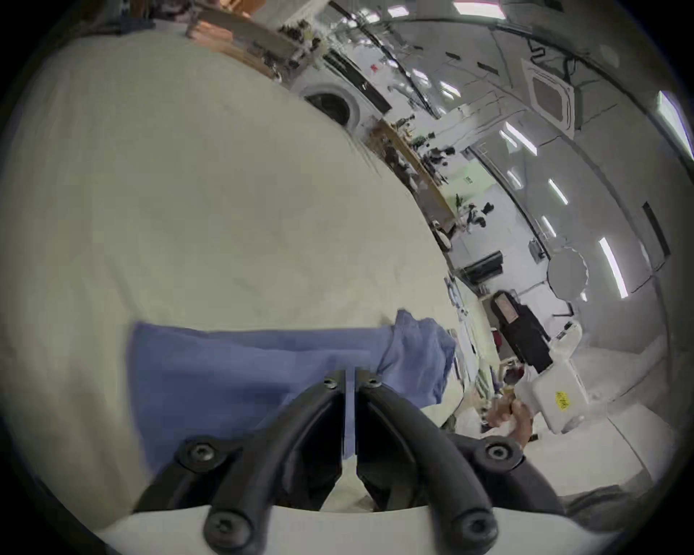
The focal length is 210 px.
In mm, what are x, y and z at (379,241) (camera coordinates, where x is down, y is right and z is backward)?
(-83, 72, -452)

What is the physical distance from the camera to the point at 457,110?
178.51 inches

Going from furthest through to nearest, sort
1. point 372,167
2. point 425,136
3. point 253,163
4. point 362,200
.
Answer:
point 425,136 > point 372,167 > point 362,200 > point 253,163

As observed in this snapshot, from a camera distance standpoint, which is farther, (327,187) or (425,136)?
(425,136)

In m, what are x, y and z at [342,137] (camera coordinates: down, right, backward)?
(-0.538, -0.020, -0.671)

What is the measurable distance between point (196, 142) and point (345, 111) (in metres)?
1.252

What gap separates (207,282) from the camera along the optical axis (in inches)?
5.81

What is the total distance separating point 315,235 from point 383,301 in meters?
0.161

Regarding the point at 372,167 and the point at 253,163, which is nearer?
the point at 253,163

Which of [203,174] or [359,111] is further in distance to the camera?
[359,111]

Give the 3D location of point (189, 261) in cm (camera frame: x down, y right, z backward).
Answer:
(-1.4, -13.4, -14.1)

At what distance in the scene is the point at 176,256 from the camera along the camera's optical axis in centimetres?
13.2

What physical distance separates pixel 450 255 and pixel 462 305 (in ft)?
14.465

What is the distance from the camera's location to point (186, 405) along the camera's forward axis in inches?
3.64

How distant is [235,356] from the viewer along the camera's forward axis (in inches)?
5.32

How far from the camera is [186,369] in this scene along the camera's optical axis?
4.07 inches

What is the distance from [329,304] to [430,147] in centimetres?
612.8

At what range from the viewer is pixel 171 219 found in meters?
0.137

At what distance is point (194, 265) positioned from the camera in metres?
0.144

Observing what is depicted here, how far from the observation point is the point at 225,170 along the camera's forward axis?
204 millimetres

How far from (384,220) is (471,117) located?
723.3 centimetres

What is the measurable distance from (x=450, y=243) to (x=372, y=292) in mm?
4533

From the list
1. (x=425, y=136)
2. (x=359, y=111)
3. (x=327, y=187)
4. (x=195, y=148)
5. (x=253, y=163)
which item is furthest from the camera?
(x=425, y=136)
